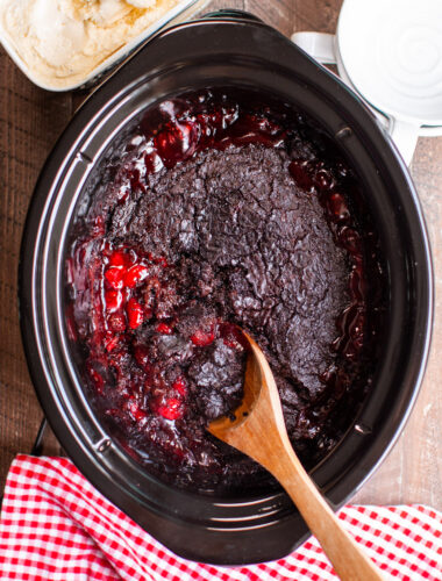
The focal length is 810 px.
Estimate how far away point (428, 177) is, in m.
0.57
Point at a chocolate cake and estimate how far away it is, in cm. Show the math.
Location: (209, 277)
Edge pixels: (213, 489), (220, 102)
Size in pixels = sqrt((220 - 213)^2 + (489 - 102)^2) = 387 px
Real size ≈ 25.7 cm
Distance = focal length * real size / size in pixels = 810 * 25.7 / 387 = 53.8 cm
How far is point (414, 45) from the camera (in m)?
0.55
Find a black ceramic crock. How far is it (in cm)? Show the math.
Location: (397, 234)
Edge pixels: (225, 564), (229, 11)
Size in pixels = sqrt((229 - 225)^2 + (564 - 11)^2) = 553 px
Real size ≈ 33.7 cm
Distance = focal length * real size / size in pixels = 810 * 33.7 / 553 = 49.4 cm
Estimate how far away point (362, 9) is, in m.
0.53
